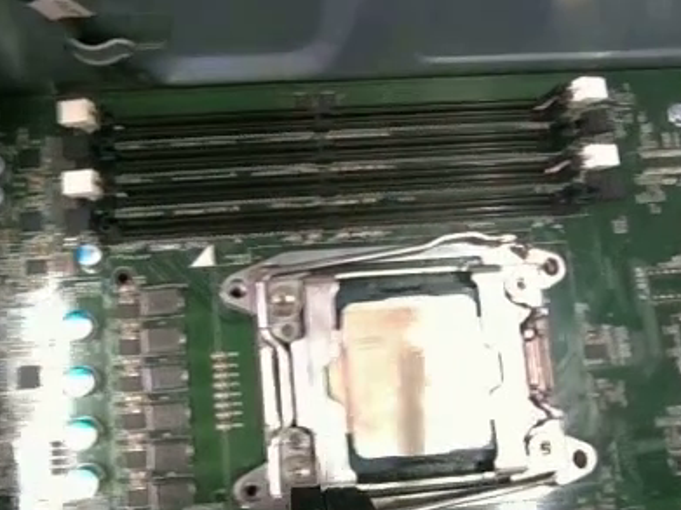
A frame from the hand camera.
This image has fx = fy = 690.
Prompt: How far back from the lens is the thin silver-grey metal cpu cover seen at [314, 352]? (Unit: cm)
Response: About 19.2 cm

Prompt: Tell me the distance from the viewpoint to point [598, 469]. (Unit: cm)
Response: About 20.6 cm

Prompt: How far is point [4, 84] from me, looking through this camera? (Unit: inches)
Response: About 7.5 in

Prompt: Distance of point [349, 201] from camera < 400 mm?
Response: Yep

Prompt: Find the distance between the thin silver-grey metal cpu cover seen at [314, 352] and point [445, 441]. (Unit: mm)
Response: About 43 mm

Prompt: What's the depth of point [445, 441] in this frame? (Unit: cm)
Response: About 19.2 cm

